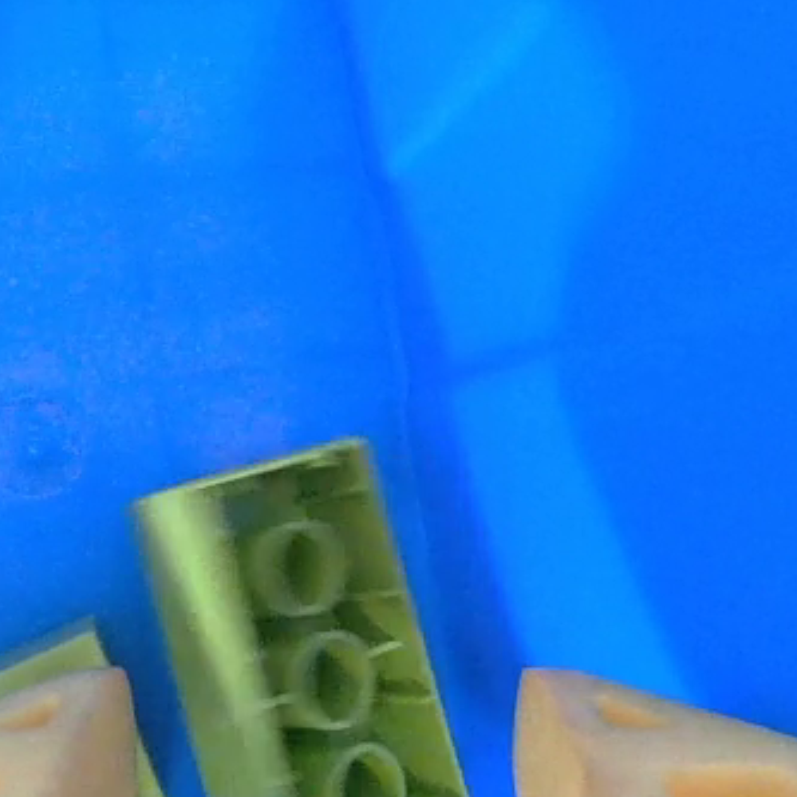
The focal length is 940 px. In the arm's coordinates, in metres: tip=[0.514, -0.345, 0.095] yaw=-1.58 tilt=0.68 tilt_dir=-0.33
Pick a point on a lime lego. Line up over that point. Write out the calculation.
Lime lego: pixel (314, 724)
Spot straight below the gripper: (228, 655)
Error right in the image: about 0.007 m
Error up in the image: about -0.006 m
Image right, in the arm's axes = (cos(yaw), sin(yaw)) = (cos(-1.58), sin(-1.58)) = (-0.009, -1.000)
Image up, in the arm's axes = (-sin(yaw), cos(yaw)) = (1.000, -0.009)
Move = error right * image right + error up * image up = 0.007 * (-0.009, -1.000) + (-0.006) * (1.000, -0.009) = (-0.006, -0.007) m
Goal = tip + move = (0.514, -0.345) + (-0.006, -0.007) = (0.508, -0.352) m
Distance to move = sqrt((-0.006)^2 + (-0.007)^2) = 0.009 m
Lined up before the move (within 0.02 m)? 0.009 < 0.02, so yes
